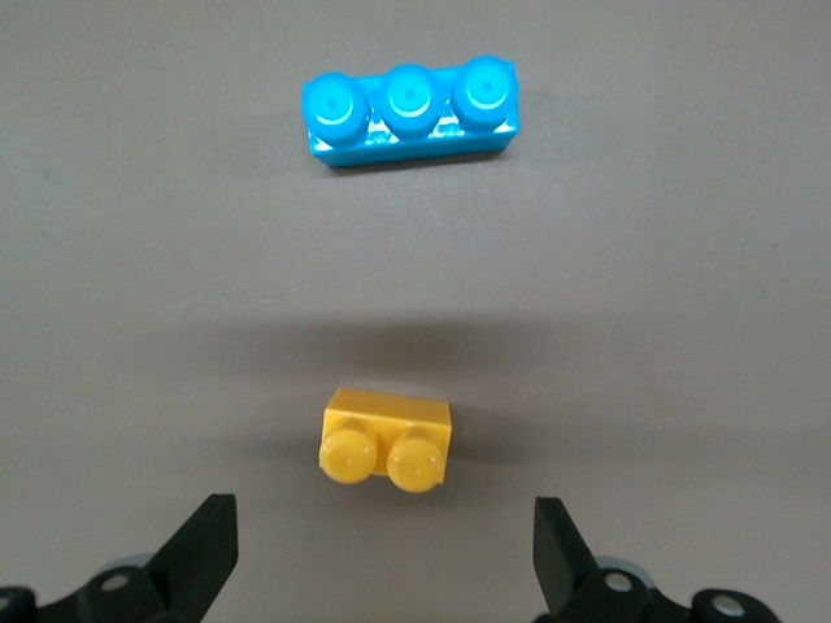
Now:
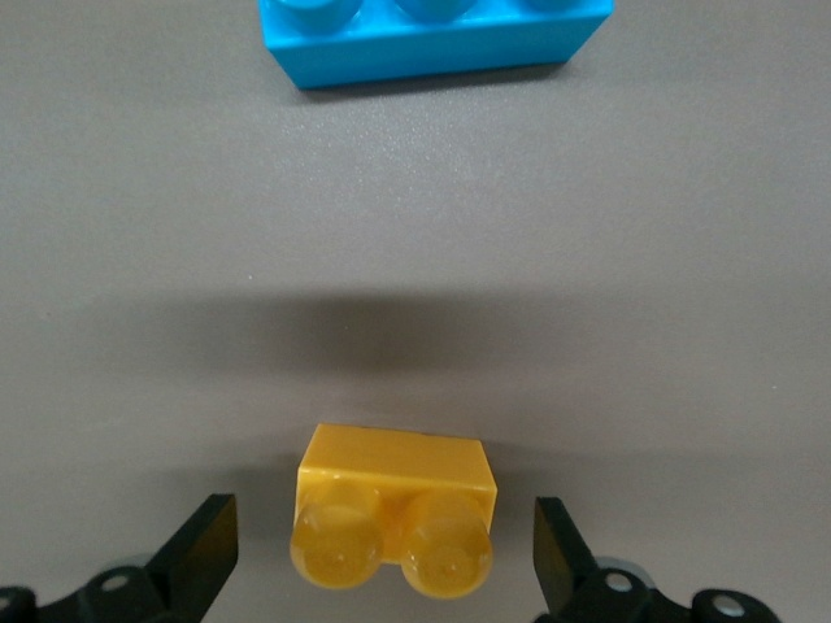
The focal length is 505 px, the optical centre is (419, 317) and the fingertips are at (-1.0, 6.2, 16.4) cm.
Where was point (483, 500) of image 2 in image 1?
[443, 433]
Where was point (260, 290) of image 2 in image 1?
[300, 297]
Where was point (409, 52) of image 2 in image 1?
[399, 151]
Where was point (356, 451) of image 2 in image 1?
[362, 403]
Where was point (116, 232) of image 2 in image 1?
[207, 258]
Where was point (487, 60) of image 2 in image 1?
[451, 151]
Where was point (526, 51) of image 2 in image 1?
[474, 146]
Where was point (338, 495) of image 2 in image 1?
[348, 426]
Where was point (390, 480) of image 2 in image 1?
[382, 419]
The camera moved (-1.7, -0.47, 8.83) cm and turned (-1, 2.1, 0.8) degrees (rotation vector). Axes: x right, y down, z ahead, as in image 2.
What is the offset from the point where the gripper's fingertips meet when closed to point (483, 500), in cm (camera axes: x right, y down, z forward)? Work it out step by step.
Match in image 1: (443, 433)
Lens distortion: small
Corrected for the turn = (443, 433) rotated by (1, -2.1, -0.8) degrees = (426, 423)
Disparity in y = 423 - 500 = -77 px
Pixels from centre = 423 - 317 = 106 px
Depth = (focal length · move down - pixels from centre · move ahead) / disparity = (505 · (-0.47) - 106 · 8.83) / (-77) = (-237.35 - 935.98) / (-77) = -1173.33 / (-77) = 15.2 cm
Right of the camera = (x - centre x) · depth / focal length = (483 - 419) · 15.2 / 505 = 1.9 cm
Down from the camera = (y - centre y) · depth / focal length = (500 - 317) · 15.2 / 505 = 5.5 cm
Offset = (right, down, depth) - fingertips = (1.9, 5.5, 15.2) - (-1.0, 6.2, 16.4) = (2.9, -0.7, -1.2) cm
Between the fingers? maybe
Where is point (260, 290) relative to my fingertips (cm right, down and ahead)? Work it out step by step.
Match in image 1: (300, 297)
Lens distortion: small
Corrected for the turn = (300, 297) rotated by (1, -2.1, -0.8) degrees = (280, 290)
Disparity in x = 280 - 260 = 20 px
Pixels from centre = 280 - 419 = -139 px
Depth = (focal length · move right - pixels from centre · move ahead) / disparity = (505 · (-1.7) - (-139) · 8.83) / 20 = (-858.5 - (-1227.37)) / 20 = 368.87 / 20 = 18.4 cm
Right of the camera = (x - centre x) · depth / focal length = (260 - 419) · 18.4 / 505 = -5.8 cm
Down from the camera = (y - centre y) · depth / focal length = (290 - 317) · 18.4 / 505 = -1.0 cm
Offset = (right, down, depth) - fingertips = (-5.8, -1.0, 18.4) - (-1.0, 6.2, 16.4) = (-4.8, -7.2, 2.0) cm
Between the fingers? no
